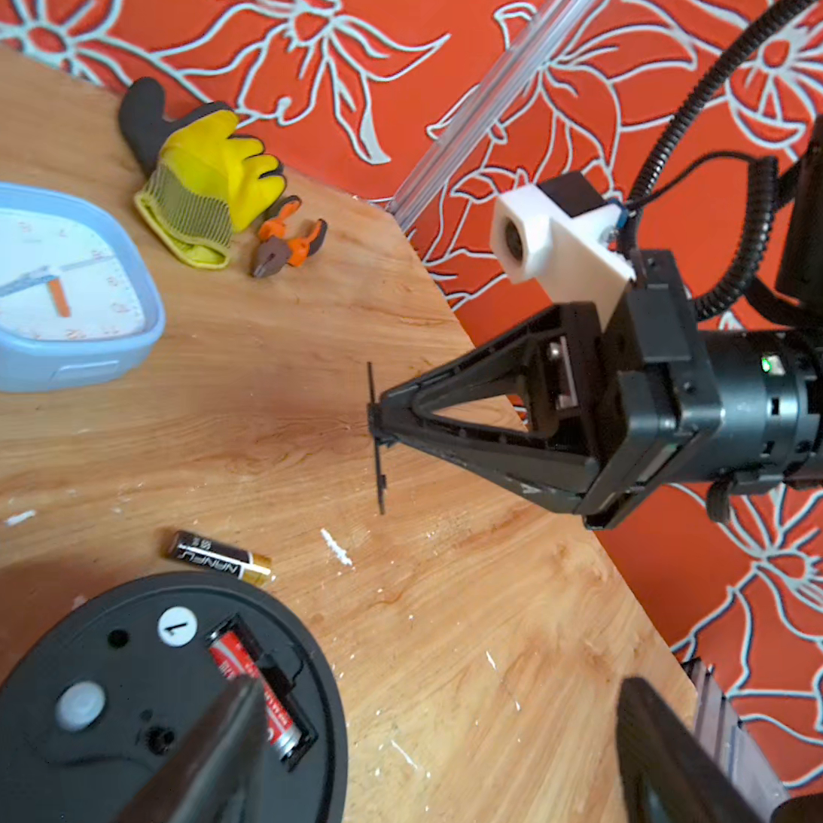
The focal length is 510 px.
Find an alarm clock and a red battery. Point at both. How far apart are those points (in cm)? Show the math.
Alarm clock: at (31, 288), depth ≈ 23.3 cm
Red battery: at (227, 649), depth ≈ 19.1 cm
Offset across the image ≈ 17.6 cm
Depth offset = 23.3 − 19.1 = 4.2 cm
Total distance = √(offset across the image² + depth offset²) = √(17.6² + 4.2²) = 18.1 cm
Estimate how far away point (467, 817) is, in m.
0.282
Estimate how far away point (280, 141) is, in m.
0.600
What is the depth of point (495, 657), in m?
0.372
